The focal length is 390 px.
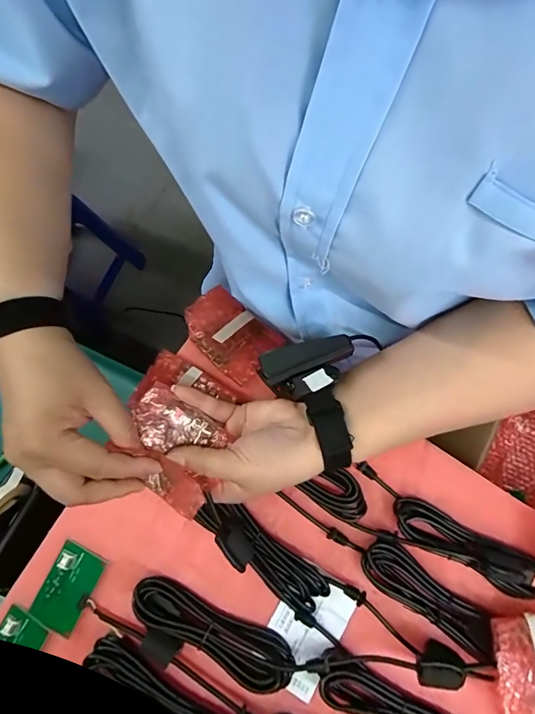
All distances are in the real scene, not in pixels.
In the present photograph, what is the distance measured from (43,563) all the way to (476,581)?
400 millimetres

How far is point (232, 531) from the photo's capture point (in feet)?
1.036

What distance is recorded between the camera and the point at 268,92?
0.165 metres

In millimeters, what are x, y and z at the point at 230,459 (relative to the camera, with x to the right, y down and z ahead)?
(-27, 75, 283)

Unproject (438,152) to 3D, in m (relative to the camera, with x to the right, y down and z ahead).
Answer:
(0.067, -0.080, 0.153)

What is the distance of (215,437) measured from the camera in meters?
0.313

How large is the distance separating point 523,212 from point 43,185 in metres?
0.320

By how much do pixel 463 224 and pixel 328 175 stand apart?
0.062 m

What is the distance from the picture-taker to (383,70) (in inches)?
5.77

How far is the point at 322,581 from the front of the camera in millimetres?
337

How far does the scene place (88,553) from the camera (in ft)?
1.167

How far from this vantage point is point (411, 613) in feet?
1.151

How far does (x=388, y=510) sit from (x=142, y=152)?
4.742 ft

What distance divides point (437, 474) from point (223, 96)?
13.96 inches

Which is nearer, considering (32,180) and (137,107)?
(137,107)

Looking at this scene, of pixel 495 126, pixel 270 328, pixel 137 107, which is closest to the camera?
pixel 495 126

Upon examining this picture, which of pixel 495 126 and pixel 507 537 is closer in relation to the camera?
pixel 495 126

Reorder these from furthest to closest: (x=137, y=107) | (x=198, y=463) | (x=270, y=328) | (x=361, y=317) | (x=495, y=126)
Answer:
(x=270, y=328) > (x=361, y=317) > (x=198, y=463) > (x=137, y=107) > (x=495, y=126)

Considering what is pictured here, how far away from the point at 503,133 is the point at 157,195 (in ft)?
4.922

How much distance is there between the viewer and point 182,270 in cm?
155.8

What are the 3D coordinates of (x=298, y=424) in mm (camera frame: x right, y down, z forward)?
(23, 51, 291)

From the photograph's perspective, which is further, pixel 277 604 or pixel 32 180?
pixel 277 604

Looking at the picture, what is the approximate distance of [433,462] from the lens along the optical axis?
37.6 cm
